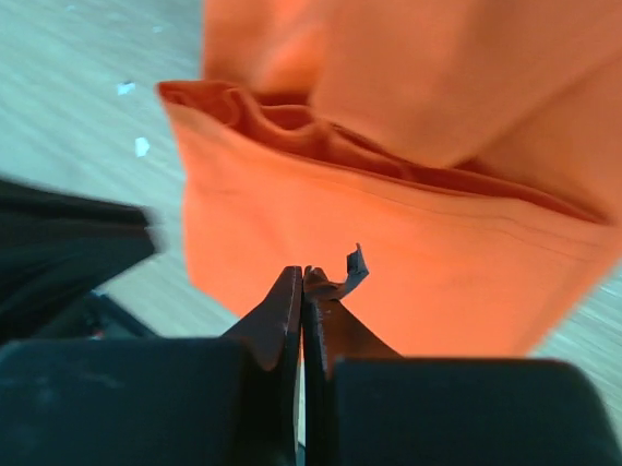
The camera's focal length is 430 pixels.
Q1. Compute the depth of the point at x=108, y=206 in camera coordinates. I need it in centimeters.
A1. 16.8 centimeters.

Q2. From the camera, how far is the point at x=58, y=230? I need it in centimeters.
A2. 14.7 centimeters.

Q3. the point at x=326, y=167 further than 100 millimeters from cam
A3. Yes.

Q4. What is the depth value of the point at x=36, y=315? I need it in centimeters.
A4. 16.1 centimeters.

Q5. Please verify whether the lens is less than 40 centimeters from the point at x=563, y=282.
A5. Yes.

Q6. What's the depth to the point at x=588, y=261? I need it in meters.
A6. 0.167 meters.

